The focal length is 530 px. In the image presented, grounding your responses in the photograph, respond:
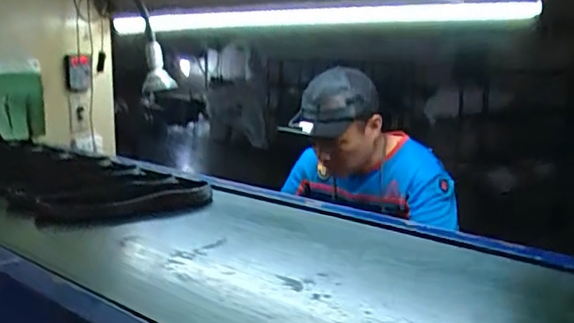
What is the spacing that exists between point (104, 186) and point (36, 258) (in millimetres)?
378

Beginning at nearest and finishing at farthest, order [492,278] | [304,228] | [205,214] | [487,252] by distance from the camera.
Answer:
1. [492,278]
2. [487,252]
3. [304,228]
4. [205,214]

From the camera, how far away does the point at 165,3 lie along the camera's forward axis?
3.825 ft

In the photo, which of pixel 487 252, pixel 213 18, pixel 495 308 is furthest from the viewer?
pixel 213 18

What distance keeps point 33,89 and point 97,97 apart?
17.7 centimetres

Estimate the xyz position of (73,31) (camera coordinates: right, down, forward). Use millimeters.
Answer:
(-579, -351, 1443)

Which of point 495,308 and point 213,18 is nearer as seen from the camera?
point 495,308

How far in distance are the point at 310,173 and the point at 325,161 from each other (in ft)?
0.443

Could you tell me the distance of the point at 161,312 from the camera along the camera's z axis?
1.743 ft

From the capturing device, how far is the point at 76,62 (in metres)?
1.463

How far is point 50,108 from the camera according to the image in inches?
59.07

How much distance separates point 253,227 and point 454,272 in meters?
0.293

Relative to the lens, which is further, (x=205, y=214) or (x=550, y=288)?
(x=205, y=214)

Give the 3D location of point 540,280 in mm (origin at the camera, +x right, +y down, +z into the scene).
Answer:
(294, 138, 615)

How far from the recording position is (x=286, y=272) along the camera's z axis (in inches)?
24.81

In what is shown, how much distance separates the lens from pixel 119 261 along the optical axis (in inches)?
26.43

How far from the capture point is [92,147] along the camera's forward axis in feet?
4.918

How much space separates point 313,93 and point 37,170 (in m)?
0.626

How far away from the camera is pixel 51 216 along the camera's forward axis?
823 millimetres

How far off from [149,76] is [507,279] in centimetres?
98.5

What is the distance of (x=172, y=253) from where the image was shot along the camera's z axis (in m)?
0.695

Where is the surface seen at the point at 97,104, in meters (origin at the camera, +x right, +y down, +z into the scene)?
(-0.539, -0.161, 1.515)
